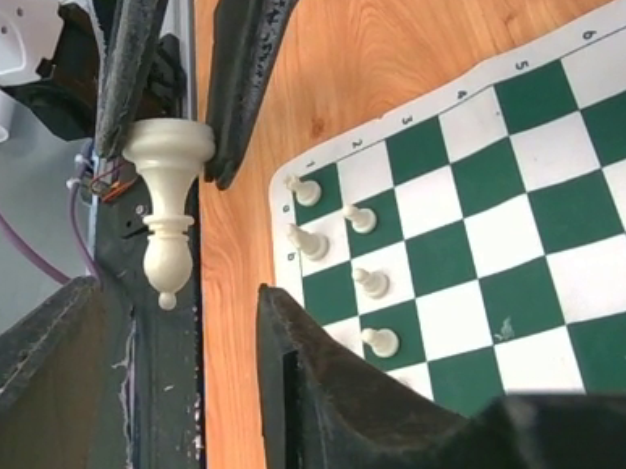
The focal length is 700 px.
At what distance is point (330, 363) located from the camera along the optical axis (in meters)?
0.098

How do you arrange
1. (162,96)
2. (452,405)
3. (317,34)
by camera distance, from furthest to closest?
(162,96)
(317,34)
(452,405)

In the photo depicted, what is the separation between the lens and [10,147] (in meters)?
0.777

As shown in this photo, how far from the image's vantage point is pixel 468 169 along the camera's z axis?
16.38 inches

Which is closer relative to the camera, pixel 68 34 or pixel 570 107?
pixel 570 107

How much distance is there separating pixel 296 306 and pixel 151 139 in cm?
4.4

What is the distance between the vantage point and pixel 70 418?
0.362ft

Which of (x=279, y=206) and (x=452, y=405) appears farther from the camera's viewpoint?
(x=279, y=206)

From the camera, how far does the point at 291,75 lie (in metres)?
0.536

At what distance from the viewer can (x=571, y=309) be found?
14.07 inches

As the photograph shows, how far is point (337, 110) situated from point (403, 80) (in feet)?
0.171

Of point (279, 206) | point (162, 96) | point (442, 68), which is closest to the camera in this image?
point (442, 68)

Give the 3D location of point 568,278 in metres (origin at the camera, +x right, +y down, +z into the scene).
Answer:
(0.123, 0.021, 0.363)

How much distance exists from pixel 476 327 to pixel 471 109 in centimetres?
13.2

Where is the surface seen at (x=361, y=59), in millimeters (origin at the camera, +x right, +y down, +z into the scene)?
(33, -125, 499)

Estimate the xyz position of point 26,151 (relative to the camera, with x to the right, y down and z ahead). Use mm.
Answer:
(-327, -95, 752)

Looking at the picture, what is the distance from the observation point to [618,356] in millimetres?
338

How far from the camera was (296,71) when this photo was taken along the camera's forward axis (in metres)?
0.533

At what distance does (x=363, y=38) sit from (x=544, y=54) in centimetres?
13.6

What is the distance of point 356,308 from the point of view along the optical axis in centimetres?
42.8

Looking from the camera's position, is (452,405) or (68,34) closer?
(452,405)

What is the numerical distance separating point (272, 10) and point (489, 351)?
274 mm

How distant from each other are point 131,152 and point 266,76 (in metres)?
0.031
